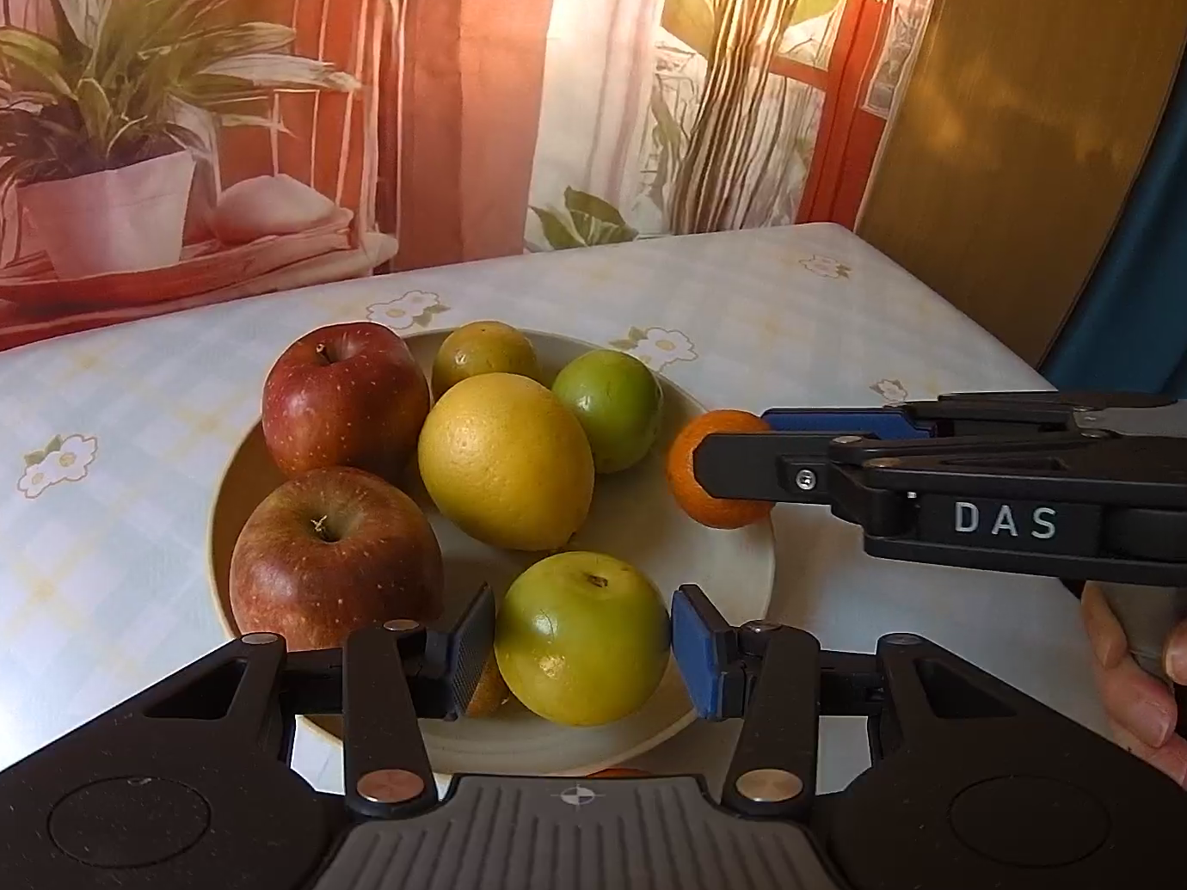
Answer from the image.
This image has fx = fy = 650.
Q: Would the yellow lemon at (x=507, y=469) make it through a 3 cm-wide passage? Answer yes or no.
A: no
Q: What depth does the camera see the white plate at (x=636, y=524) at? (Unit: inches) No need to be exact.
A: 10 in
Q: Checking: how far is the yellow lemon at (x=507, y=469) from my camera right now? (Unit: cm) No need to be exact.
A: 19 cm
